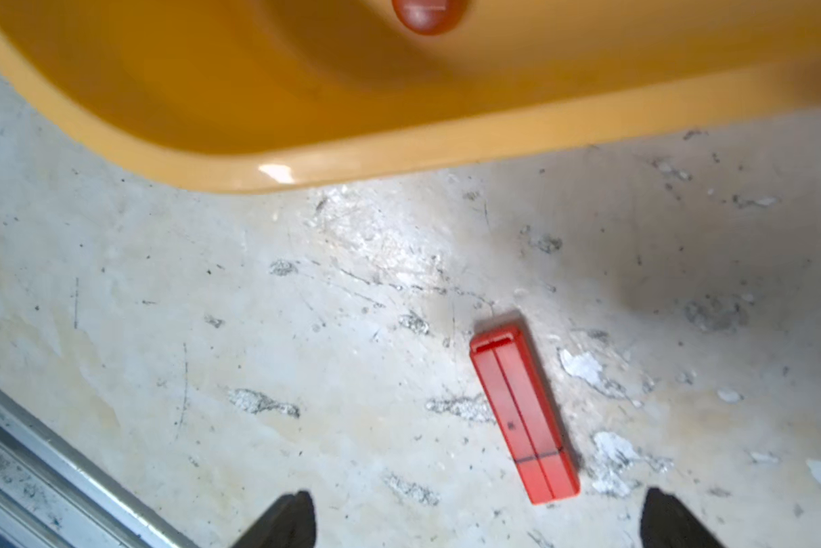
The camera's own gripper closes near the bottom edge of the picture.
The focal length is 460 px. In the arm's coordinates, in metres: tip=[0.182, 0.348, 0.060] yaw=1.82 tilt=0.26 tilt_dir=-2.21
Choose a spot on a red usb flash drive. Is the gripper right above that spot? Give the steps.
Red usb flash drive: at (499, 348)
Where the gripper would land: (499, 405)
Error right in the picture ≈ -0.001 m
Error up in the picture ≈ 0.018 m
Picture right, in the arm's axes = (cos(yaw), sin(yaw)) = (cos(1.82), sin(1.82)) = (-0.247, 0.969)
Picture up, in the arm's axes = (-sin(yaw), cos(yaw)) = (-0.969, -0.247)
Move = error right · picture right + error up · picture up = -0.001 · (-0.247, 0.969) + 0.018 · (-0.969, -0.247) = (-0.017, -0.005) m
New position = tip + move = (0.182, 0.348) + (-0.017, -0.005) = (0.165, 0.343) m
Distance to move = √((-0.017)² + (-0.005)²) = 0.018 m
Lined up (within 0.02 m)? 0.018 < 0.02, so yes
